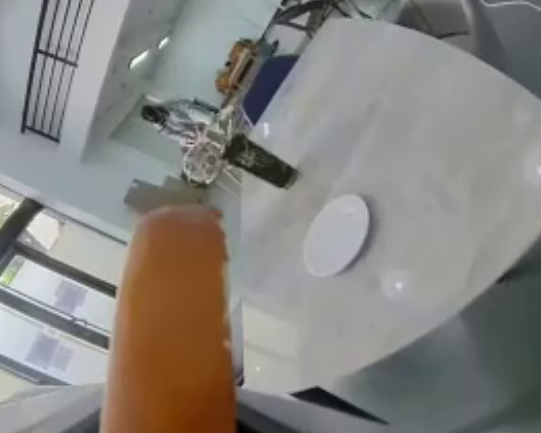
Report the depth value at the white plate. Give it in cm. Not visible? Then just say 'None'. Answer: Looking through the camera, the white plate is about 54.2 cm away.
